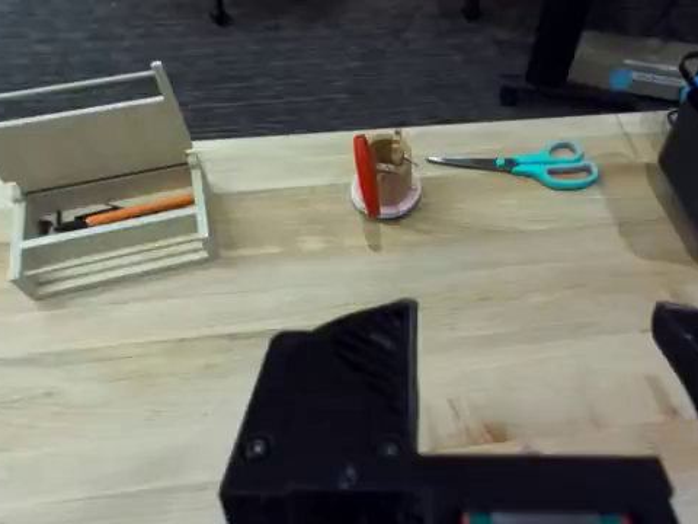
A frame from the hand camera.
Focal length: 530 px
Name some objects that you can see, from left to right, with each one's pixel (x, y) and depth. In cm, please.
- orange pen: [185, 200]; 59.4 cm
- red marker: [364, 160]; 48.8 cm
- pink saucer: [410, 201]; 60.0 cm
- teal scissors: [546, 166]; 64.3 cm

